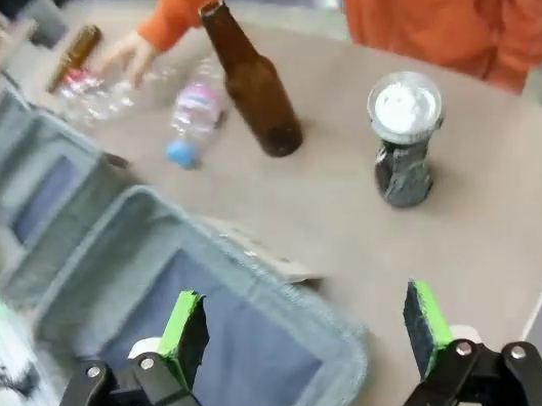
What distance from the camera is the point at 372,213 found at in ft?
1.18

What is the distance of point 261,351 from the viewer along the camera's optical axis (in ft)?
1.07

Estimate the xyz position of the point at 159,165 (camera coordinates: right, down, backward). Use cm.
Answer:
(-15.3, -5.0, -48.9)

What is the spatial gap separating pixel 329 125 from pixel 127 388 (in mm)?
382

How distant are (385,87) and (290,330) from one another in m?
0.22

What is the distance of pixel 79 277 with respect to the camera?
0.35m

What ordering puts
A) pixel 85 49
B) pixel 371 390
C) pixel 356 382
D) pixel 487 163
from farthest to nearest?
pixel 85 49 → pixel 487 163 → pixel 371 390 → pixel 356 382

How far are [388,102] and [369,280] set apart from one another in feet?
0.54

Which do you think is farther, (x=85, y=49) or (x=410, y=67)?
(x=85, y=49)

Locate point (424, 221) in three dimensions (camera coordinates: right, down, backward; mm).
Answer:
(148, 19, -338)

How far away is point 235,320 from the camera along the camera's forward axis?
0.35m

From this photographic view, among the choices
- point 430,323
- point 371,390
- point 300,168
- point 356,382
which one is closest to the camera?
point 430,323

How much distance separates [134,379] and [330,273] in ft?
0.90

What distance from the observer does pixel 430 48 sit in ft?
1.51

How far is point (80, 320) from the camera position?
379mm

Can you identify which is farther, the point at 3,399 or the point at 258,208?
the point at 3,399

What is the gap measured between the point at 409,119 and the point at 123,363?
1.212 ft

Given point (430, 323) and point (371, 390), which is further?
point (371, 390)

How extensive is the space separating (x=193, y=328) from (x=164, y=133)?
17.33 inches

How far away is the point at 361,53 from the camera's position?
463 millimetres

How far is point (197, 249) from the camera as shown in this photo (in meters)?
0.39

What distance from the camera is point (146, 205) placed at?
379 millimetres

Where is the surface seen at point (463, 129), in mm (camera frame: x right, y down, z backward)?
(211, -80, -364)
